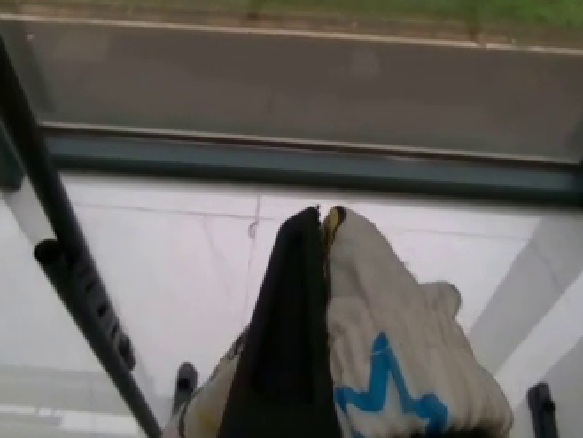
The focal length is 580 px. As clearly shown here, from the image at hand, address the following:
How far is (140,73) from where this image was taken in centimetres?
135.4

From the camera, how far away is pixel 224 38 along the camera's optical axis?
1.266 metres

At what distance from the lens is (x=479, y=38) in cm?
124.0

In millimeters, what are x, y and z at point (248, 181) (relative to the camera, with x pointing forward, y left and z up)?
(1500, 114, 96)

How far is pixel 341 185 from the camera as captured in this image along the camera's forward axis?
1.486 m

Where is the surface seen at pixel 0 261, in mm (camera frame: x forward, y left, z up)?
(1334, 691, -101)

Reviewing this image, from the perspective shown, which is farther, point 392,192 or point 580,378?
point 392,192

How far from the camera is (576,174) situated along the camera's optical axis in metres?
1.494

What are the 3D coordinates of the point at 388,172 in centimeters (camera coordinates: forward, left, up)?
(147.2, -24.2, 11.6)

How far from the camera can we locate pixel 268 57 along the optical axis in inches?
51.23

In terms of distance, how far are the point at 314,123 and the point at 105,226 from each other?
1.892 feet

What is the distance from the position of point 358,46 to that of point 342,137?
0.267 m

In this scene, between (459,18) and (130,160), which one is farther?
(130,160)

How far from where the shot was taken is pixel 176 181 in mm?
1495

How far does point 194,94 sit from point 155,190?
268mm

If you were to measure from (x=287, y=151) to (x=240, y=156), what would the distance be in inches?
4.90

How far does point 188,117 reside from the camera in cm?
145.0

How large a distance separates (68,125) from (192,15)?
19.66 inches

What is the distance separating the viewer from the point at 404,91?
1.355 m

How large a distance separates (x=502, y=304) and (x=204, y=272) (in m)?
0.690
